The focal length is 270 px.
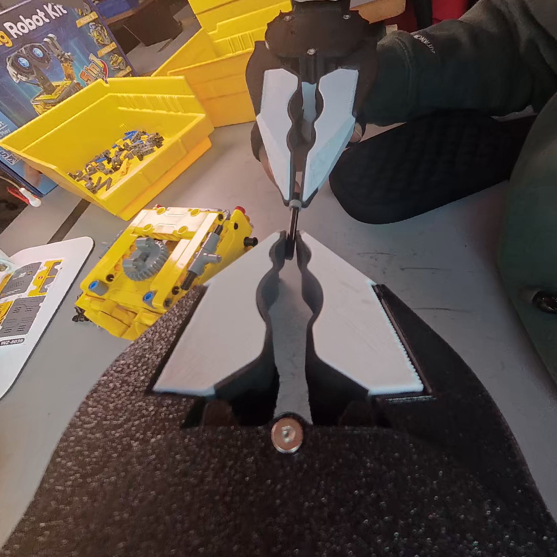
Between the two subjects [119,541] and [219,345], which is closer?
[119,541]

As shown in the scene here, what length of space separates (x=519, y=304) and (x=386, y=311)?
6.02 inches

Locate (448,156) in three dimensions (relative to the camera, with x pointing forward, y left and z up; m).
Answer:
(0.253, -0.170, 0.123)

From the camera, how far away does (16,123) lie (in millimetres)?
481

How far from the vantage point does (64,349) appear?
0.31 metres

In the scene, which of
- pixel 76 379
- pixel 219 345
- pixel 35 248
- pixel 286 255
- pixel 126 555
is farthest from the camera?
pixel 35 248

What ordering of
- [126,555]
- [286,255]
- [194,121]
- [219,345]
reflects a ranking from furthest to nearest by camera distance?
1. [194,121]
2. [286,255]
3. [219,345]
4. [126,555]

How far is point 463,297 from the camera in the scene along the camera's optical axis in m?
0.20

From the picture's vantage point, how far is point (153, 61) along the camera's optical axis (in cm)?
67.0

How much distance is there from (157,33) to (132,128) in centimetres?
47.8

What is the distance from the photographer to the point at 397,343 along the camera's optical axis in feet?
0.24

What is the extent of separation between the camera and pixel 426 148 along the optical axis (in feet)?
0.88

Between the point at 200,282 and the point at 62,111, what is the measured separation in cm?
57.0

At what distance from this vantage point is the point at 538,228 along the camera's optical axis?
15.4cm

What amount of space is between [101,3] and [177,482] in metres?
3.71

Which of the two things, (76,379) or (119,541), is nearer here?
(119,541)

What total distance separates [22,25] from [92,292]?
1.889 ft

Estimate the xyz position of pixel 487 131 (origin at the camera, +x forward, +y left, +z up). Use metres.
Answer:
(0.253, -0.213, 0.149)

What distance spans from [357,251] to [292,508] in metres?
0.23

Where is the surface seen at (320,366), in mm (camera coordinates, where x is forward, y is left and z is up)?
(72, -11, -22)

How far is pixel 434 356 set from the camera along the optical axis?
0.232 feet

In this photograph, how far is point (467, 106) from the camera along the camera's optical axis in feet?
0.89

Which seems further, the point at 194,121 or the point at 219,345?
the point at 194,121
